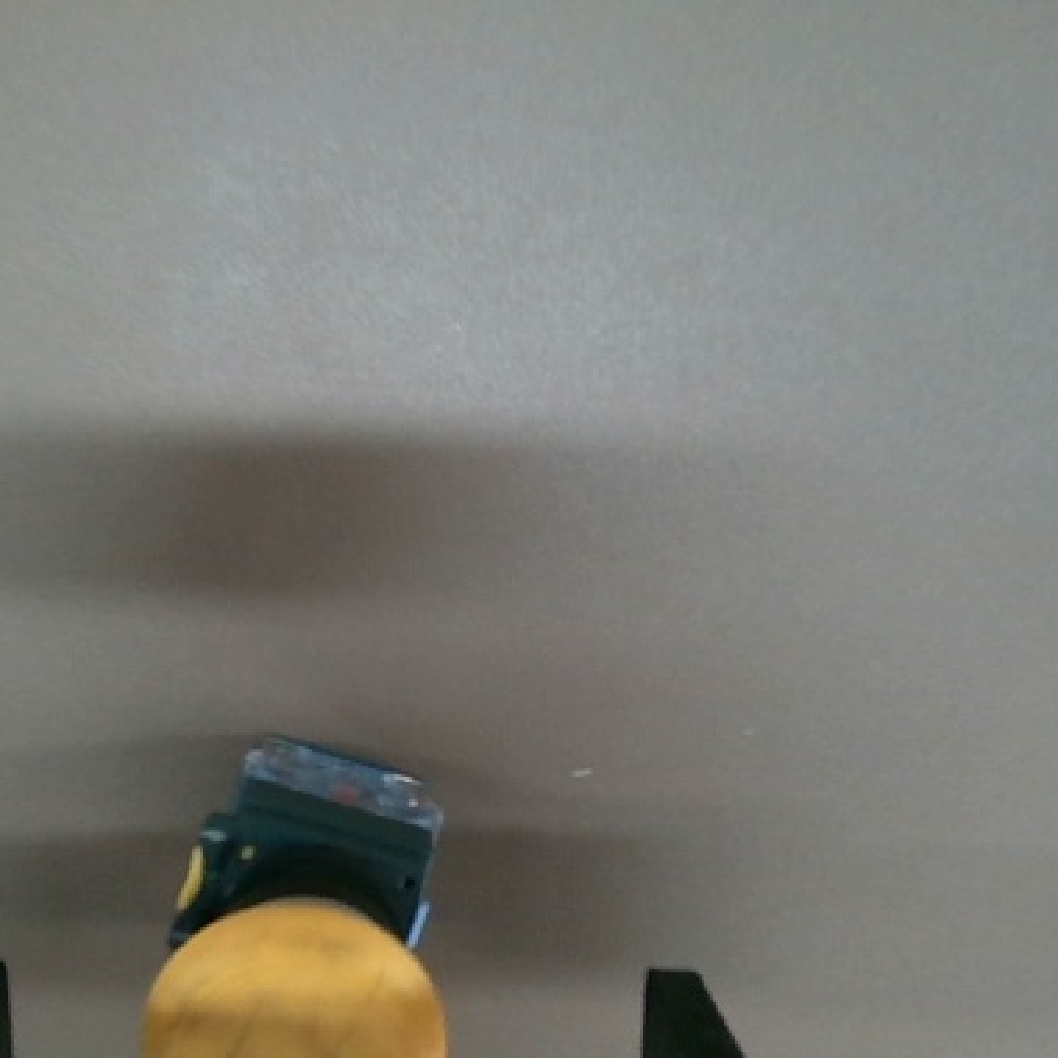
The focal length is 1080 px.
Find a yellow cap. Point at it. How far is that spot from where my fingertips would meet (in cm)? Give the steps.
Where the fingertips would meet: at (337, 998), depth ≈ 16.4 cm
Yellow cap: at (293, 1031), depth ≈ 13.2 cm
Forward = object depth − fingertip depth = 13.2 − 16.4 = -3.2 cm
Right of the fingertips ≈ -0.3 cm
Down from the fingertips ≈ -0.7 cm
Total distance = √(forward² + right² + down²) = √((-3.2)² + (-0.3)² + (-0.7)²) = 3.3 cm
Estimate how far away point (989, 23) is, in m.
0.189
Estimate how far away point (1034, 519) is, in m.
0.205
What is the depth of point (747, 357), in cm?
19.8
